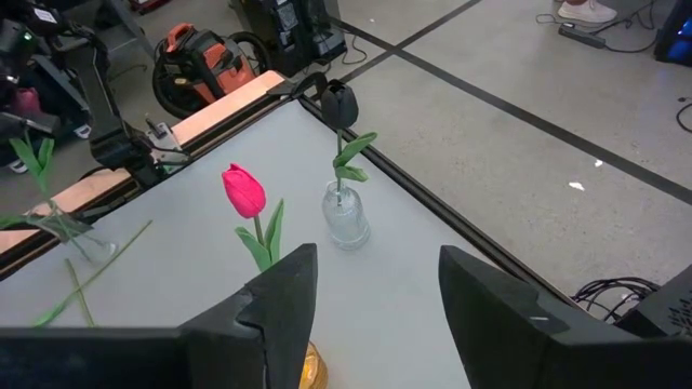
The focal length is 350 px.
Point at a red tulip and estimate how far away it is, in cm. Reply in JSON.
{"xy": [243, 188], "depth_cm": 27.8}
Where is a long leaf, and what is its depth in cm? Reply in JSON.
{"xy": [273, 236], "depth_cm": 31.2}
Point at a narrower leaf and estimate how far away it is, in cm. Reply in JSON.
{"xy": [347, 172], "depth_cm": 40.2}
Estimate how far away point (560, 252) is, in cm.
137.9
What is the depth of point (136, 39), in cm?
243.3
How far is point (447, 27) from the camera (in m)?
2.458
